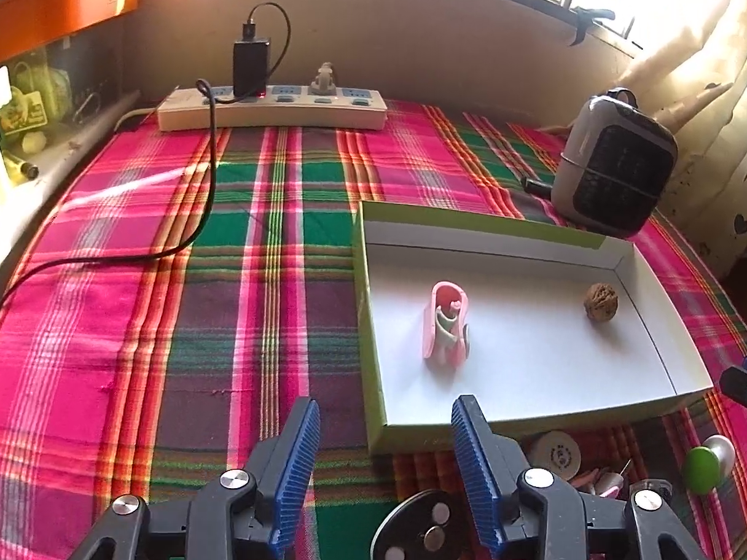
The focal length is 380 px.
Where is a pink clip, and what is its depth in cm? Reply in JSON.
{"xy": [446, 330], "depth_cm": 20.5}
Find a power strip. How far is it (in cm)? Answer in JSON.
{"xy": [272, 108], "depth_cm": 34.3}
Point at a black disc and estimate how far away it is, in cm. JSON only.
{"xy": [419, 543], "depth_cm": 12.6}
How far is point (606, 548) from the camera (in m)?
0.061
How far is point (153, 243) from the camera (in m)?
0.219
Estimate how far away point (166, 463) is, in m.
0.141
